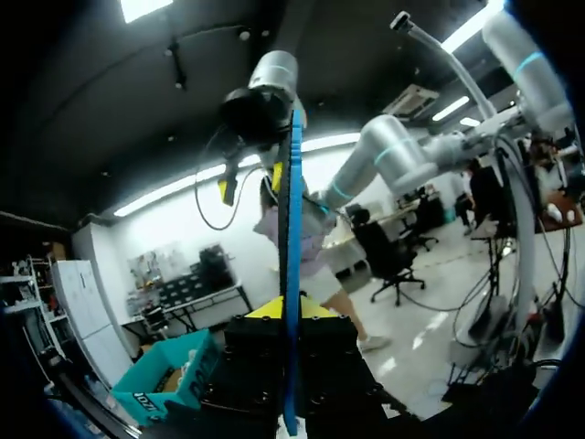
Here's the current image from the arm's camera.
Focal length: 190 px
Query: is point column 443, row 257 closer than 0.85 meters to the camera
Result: Nope.
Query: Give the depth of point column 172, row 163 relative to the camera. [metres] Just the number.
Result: 2.62
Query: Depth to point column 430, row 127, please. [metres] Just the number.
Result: 3.86
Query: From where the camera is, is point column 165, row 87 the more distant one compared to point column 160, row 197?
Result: Nope.
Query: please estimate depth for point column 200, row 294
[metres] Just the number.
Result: 2.49
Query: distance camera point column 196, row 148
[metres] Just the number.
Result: 2.73
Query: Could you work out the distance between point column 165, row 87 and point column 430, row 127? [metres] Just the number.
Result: 5.92
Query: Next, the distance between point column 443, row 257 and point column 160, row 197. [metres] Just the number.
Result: 4.46
